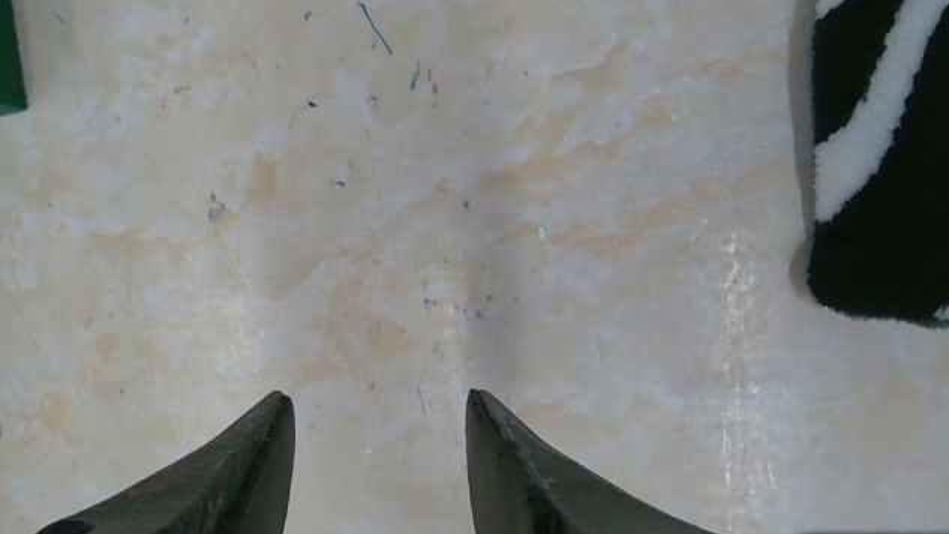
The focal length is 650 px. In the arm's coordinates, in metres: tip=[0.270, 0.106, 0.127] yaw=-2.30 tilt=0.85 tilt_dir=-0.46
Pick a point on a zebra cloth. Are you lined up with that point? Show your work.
Zebra cloth: pixel (922, 12)
Spot straight below the gripper: (467, 349)
Error right in the picture ~ 0.138 m
Error up in the picture ~ 0.106 m
Picture right, in the arm's axes = (cos(yaw), sin(yaw)) = (cos(-2.30), sin(-2.30)) = (-0.666, -0.746)
Picture up, in the arm's axes = (-sin(yaw), cos(yaw)) = (0.746, -0.666)
Move = error right * picture right + error up * picture up = 0.138 * (-0.666, -0.746) + 0.106 * (0.746, -0.666) = (-0.013, -0.174) m
Target = tip + move = (0.270, 0.106) + (-0.013, -0.174) = (0.257, -0.068) m
Distance to move = sqrt((-0.013)**2 + (-0.174)**2) = 0.174 m
Lined up (within 0.02 m)? 0.174 >= 0.02, so no
